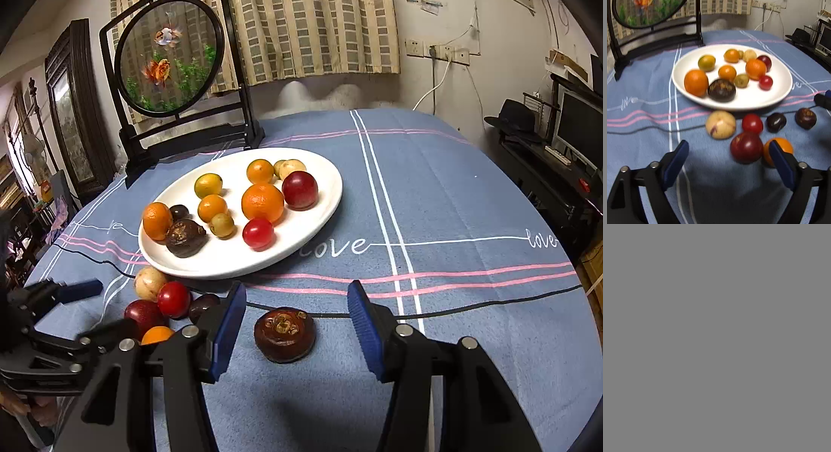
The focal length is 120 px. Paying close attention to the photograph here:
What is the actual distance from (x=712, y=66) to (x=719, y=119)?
0.481ft

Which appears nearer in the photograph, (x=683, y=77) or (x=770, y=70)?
(x=683, y=77)

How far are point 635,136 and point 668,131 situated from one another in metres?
0.06

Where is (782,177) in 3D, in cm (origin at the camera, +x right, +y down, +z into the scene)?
(4.9, 5.2, 7.2)

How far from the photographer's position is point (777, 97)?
0.591 feet

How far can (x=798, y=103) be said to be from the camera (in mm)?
195

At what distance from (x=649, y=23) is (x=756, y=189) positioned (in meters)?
0.52

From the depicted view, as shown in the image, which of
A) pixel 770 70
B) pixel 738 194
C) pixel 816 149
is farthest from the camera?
pixel 770 70

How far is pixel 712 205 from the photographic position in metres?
0.10

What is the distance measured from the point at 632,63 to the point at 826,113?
63.8 centimetres

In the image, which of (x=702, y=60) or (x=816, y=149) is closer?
(x=816, y=149)

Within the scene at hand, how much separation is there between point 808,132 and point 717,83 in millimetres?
178

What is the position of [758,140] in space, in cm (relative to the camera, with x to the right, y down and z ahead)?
(4.4, 3.2, 12.6)

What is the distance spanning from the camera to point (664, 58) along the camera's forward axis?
337 mm

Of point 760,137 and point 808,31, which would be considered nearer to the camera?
point 760,137

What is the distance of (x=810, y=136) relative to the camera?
0.15 m

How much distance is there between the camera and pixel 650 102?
210mm

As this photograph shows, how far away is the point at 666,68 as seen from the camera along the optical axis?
0.945ft

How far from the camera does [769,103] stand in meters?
0.15

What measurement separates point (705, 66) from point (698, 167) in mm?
198

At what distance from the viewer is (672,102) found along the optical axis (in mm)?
207

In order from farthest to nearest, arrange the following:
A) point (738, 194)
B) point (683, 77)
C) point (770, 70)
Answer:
point (770, 70), point (683, 77), point (738, 194)

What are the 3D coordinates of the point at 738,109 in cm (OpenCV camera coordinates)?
(2.6, -0.4, 15.4)
